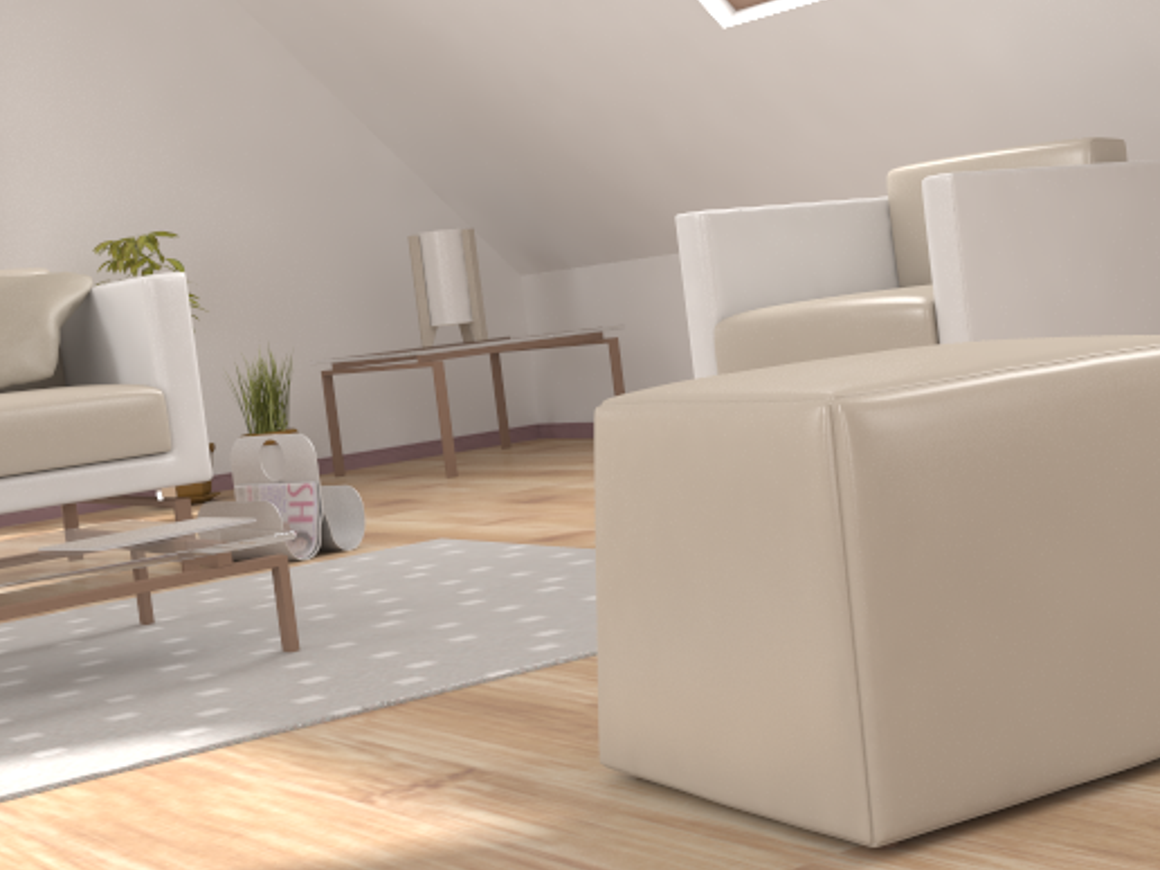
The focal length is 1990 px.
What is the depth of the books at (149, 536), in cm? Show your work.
Edges: (40, 546), (258, 524)
Actual span ≈ 34.8 cm
Apparent span = sqrt((258 - 40)^2 + (546 - 524)^2) = 219 px
Depth = focal length * actual span / apparent span = 1990 * 34.8 / 219 = 316.2 cm
